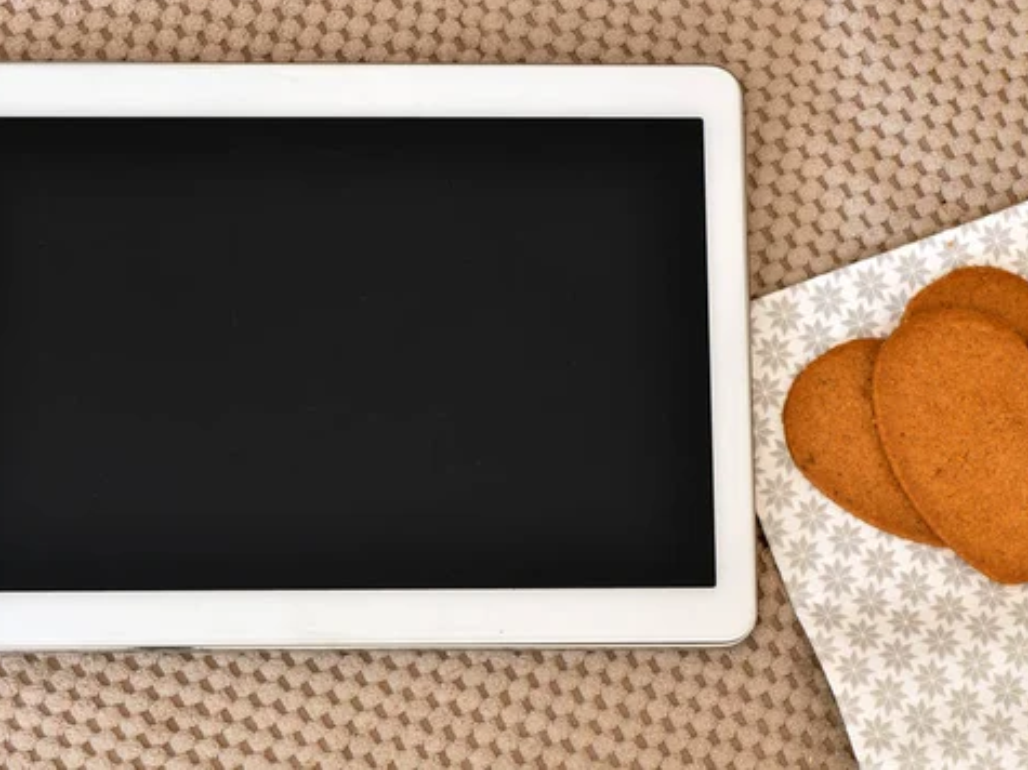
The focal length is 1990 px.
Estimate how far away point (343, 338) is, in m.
0.564
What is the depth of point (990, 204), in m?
0.596
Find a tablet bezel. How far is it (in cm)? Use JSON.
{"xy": [321, 608], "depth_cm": 56.5}
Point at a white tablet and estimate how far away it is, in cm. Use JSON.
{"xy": [323, 357], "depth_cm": 56.3}
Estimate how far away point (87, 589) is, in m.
0.563
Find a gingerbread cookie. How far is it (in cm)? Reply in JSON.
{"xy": [849, 401], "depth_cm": 57.8}
